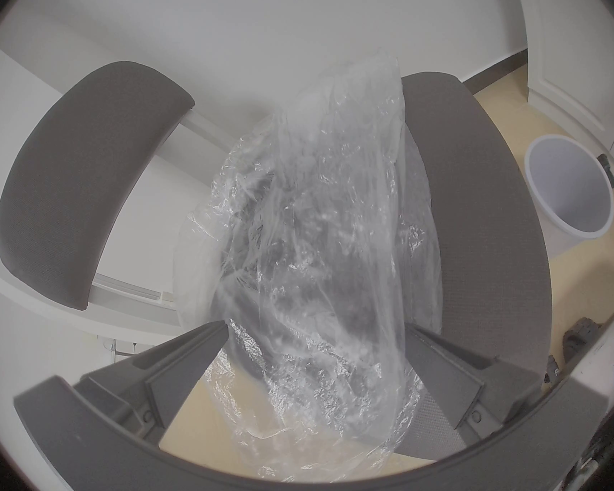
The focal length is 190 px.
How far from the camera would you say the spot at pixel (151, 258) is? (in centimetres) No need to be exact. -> About 46 cm.
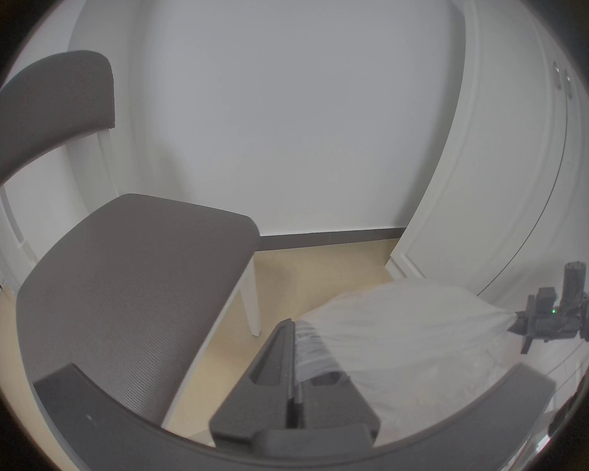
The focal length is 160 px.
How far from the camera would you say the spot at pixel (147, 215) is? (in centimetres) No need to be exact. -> About 21 cm.
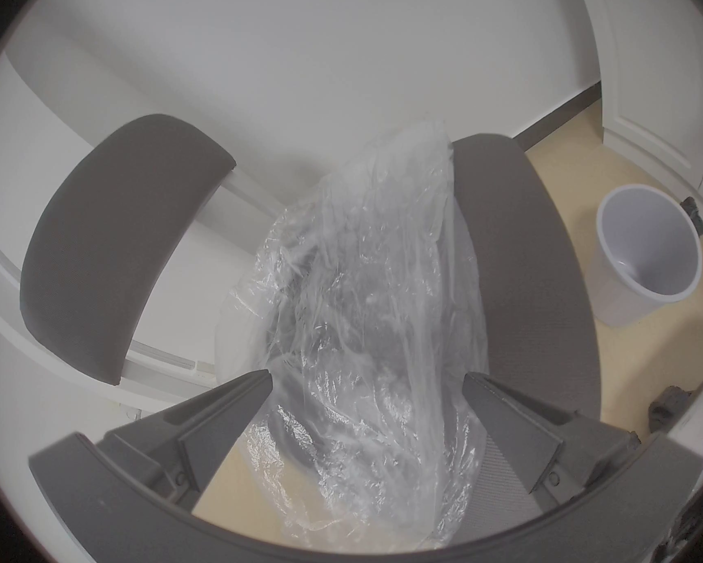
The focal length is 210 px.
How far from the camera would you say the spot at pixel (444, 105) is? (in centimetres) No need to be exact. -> About 45 cm.
